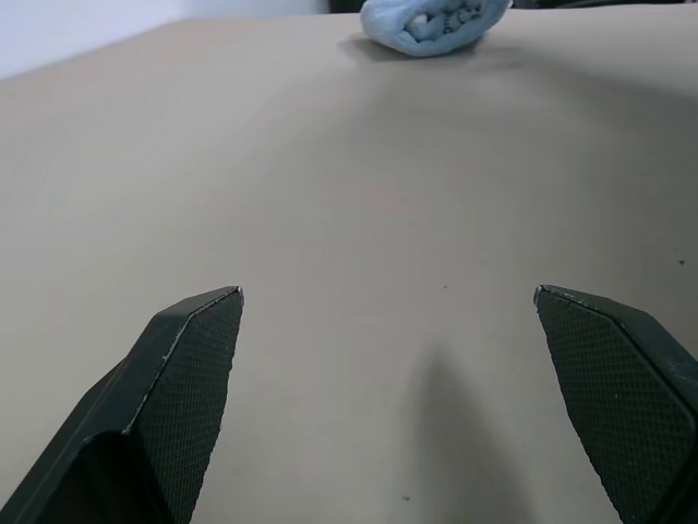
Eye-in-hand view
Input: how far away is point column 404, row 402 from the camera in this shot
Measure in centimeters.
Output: 13.5 cm
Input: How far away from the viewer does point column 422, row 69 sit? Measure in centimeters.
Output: 40.1 cm
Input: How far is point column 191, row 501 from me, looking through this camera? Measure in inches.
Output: 2.8 in
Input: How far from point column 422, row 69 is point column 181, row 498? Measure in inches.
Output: 16.2 in
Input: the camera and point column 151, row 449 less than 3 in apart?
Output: Yep
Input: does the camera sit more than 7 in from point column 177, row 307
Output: Nope
